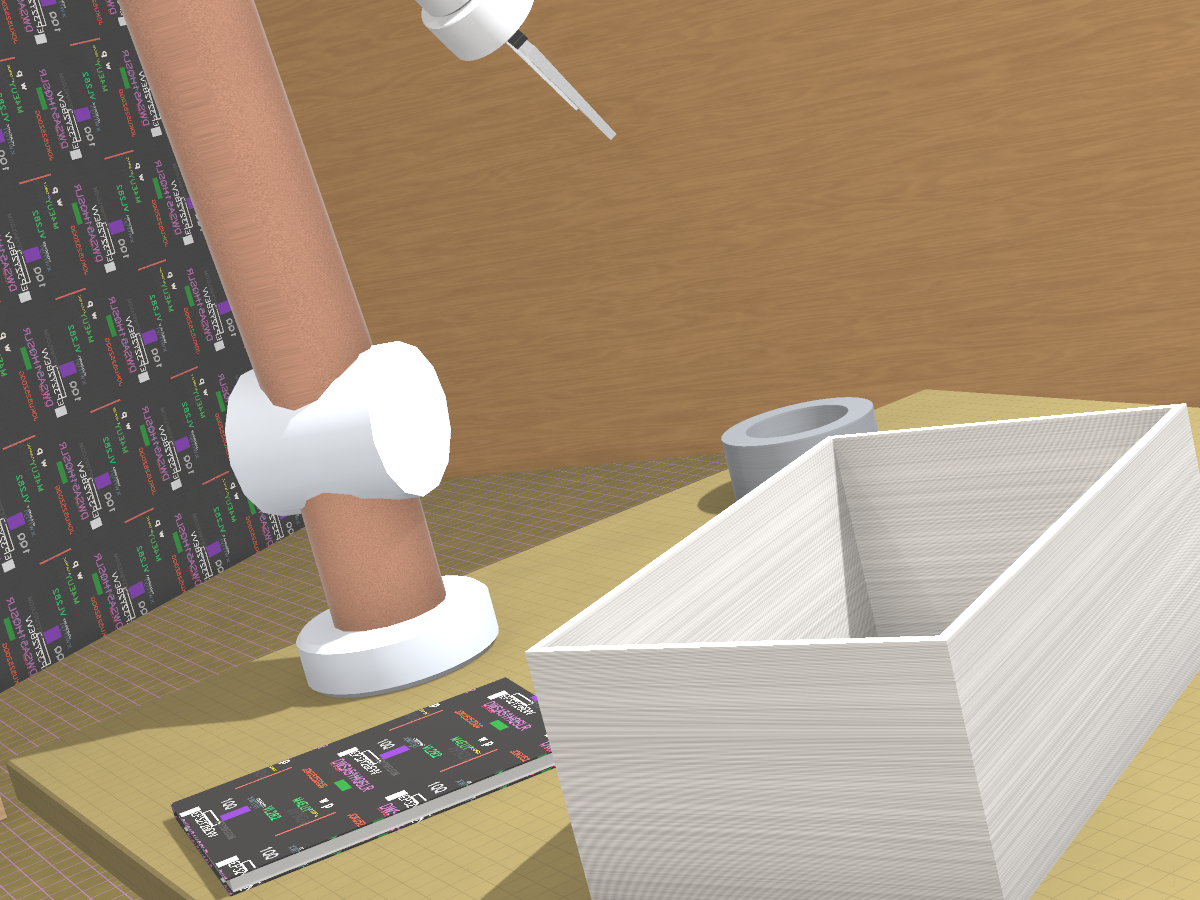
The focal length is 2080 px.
camera range to the book @ (x=367, y=785) ... 3.6 feet
camera range to point (x=16, y=237) ... 15.1 feet
camera range to point (x=444, y=185) ... 16.8 feet
camera range to point (x=121, y=478) ... 15.7 feet
camera range to point (x=263, y=389) ... 4.2 feet
camera range to point (x=542, y=738) ... 3.7 feet
lens-to-point (x=103, y=369) distance ... 15.6 feet
depth reading for point (x=382, y=562) ... 4.2 feet
